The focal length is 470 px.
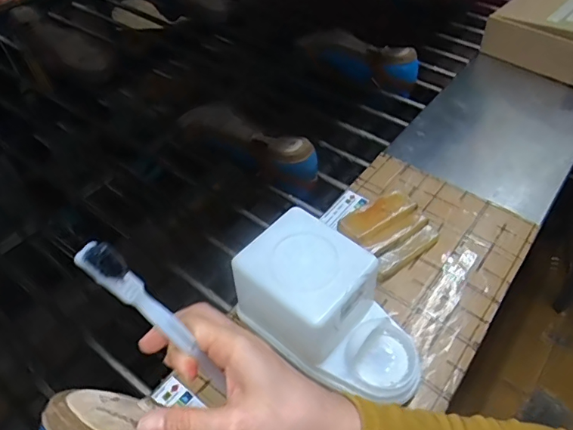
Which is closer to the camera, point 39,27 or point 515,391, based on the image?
point 39,27

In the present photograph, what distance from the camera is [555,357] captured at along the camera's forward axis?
1.333 m

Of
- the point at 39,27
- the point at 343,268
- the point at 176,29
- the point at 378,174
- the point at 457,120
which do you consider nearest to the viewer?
the point at 343,268

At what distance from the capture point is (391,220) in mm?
550

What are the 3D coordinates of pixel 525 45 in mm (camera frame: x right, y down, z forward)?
(423, -300, 804)

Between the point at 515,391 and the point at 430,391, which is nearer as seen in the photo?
the point at 430,391

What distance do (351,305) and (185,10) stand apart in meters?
0.944

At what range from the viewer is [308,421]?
0.892 feet

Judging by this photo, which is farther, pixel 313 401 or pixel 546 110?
pixel 546 110

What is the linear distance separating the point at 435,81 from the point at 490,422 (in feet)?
2.408

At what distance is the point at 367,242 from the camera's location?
53.9 centimetres

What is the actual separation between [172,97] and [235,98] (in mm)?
186

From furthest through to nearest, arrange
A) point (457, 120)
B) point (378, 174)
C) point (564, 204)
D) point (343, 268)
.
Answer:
point (564, 204) → point (457, 120) → point (378, 174) → point (343, 268)

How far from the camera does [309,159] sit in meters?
0.680

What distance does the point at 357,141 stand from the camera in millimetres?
814

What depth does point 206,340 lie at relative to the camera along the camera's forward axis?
0.944 feet

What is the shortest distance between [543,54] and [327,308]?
2.220 ft

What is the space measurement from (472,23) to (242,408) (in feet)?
3.367

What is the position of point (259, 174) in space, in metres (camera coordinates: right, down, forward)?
(-0.042, -0.064, 0.731)

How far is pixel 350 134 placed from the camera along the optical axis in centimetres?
81.2

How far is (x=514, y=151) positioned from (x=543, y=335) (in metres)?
0.898

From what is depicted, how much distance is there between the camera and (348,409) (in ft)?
0.948

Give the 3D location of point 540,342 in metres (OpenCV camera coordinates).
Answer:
(0.745, 0.374, 1.342)
